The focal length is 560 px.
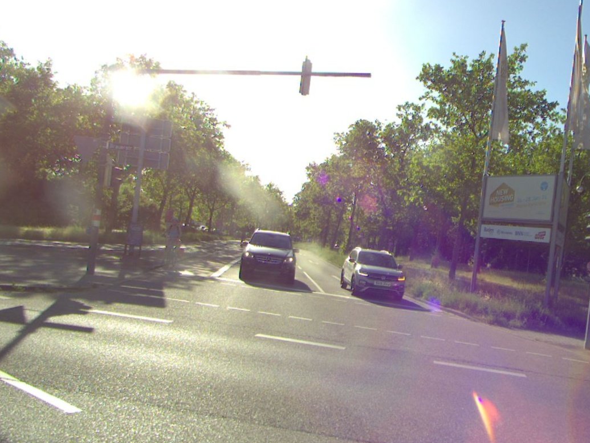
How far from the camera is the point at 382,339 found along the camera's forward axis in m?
10.1

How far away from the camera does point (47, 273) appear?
1504 cm

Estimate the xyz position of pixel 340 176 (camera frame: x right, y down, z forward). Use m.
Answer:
(3.26, -3.03, 39.46)

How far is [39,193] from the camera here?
146 ft

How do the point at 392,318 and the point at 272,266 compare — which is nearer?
the point at 392,318

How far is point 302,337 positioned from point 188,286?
6593mm

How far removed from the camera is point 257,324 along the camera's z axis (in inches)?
412

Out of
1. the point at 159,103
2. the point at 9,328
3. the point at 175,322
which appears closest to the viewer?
the point at 9,328

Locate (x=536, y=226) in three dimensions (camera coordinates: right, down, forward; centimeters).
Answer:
(895, 17, 1994)

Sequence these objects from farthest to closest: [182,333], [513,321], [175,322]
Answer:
[513,321], [175,322], [182,333]

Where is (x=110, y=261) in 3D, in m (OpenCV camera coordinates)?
(-6.08, 1.33, 19.99)

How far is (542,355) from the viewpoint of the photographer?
405 inches

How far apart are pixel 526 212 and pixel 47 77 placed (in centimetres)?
3858

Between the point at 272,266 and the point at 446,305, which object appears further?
the point at 272,266

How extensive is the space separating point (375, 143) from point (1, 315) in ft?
104

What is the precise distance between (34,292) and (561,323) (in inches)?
503

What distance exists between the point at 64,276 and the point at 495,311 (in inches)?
448

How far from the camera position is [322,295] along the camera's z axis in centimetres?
1692

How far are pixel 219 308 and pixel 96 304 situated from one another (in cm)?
237

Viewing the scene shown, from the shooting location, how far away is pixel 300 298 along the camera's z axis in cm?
1566

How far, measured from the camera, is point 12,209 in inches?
1512

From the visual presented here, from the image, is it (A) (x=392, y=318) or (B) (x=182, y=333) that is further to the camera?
(A) (x=392, y=318)

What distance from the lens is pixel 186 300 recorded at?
12.7 metres
